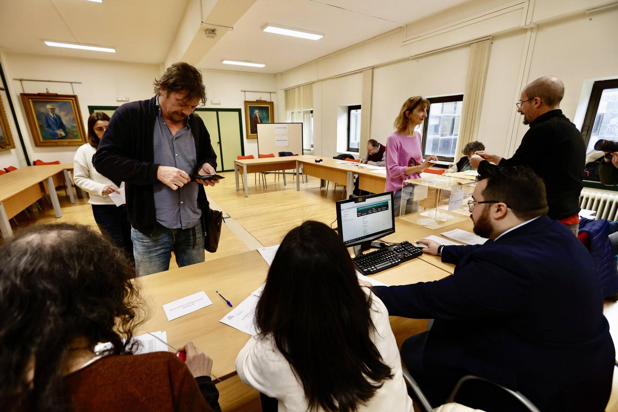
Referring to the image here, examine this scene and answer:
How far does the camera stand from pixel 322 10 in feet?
14.1

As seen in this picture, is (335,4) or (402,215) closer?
(402,215)

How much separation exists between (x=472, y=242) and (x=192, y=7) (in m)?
4.74

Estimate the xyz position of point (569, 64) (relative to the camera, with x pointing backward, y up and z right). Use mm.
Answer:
(-3316, 1737, 3184)

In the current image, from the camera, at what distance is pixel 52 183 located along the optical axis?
183 inches

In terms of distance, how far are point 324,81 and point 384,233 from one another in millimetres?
6978

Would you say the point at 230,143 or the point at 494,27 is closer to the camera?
the point at 494,27

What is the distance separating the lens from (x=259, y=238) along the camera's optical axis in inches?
150

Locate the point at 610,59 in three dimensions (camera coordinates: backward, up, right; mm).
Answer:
(-3014, 1627, 3351)

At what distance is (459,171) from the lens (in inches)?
169

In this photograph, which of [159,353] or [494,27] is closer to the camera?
[159,353]

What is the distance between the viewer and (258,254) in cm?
169

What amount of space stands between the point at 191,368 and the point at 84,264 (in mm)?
492

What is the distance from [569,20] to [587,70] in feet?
2.13

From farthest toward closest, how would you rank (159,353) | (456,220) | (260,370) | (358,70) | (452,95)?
(358,70) → (452,95) → (456,220) → (260,370) → (159,353)

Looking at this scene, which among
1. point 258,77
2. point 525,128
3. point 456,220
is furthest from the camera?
point 258,77

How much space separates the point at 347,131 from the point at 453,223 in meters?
5.99

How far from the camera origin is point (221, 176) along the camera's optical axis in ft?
5.04

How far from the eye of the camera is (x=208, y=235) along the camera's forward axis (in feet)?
5.55

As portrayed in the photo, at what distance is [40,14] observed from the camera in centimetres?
422

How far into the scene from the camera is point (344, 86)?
278 inches

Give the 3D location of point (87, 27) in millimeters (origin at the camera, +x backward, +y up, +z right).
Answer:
(-4758, 3143, -3884)

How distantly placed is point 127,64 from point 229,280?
8.84 m
